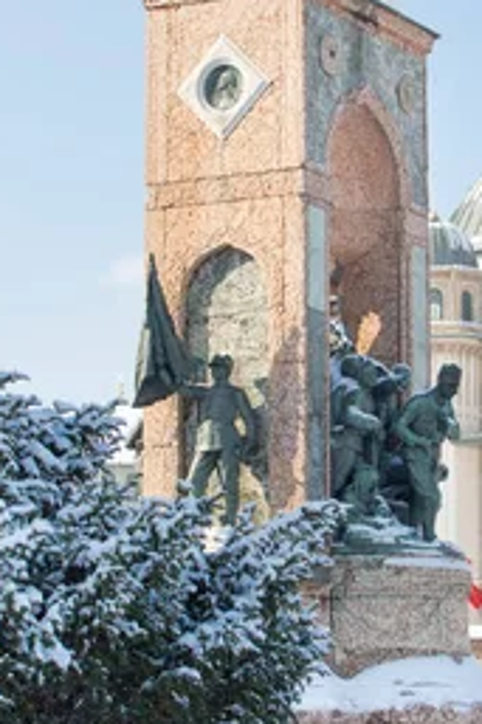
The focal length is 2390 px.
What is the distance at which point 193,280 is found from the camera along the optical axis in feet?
68.4

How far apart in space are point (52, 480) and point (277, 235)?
38.0 ft

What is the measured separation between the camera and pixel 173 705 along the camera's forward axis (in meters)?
8.56

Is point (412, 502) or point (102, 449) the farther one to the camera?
point (412, 502)

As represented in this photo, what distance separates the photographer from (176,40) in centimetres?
2133

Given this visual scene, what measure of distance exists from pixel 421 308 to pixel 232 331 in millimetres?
2505

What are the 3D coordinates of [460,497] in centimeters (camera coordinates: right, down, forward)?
(612, 377, 6650)

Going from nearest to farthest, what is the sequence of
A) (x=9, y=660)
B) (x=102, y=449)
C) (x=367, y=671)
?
(x=9, y=660) → (x=102, y=449) → (x=367, y=671)

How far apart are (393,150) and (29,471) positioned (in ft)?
45.5

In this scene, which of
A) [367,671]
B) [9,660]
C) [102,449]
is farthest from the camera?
[367,671]

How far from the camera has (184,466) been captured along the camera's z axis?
20599 mm

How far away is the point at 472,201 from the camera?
248 feet

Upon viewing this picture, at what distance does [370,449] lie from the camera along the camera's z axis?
2062 cm

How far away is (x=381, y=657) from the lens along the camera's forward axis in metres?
19.7

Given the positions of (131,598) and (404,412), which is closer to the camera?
(131,598)

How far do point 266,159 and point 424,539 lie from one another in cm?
355

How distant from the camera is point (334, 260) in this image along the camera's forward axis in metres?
22.5

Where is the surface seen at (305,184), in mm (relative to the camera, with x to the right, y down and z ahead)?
(552, -1513, 20344)

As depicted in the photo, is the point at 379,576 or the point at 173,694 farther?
the point at 379,576

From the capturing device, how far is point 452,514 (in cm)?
6640

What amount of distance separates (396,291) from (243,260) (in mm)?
2240

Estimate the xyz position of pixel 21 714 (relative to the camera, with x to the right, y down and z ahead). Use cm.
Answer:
(-76, 122, 840)

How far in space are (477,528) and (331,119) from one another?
4656cm
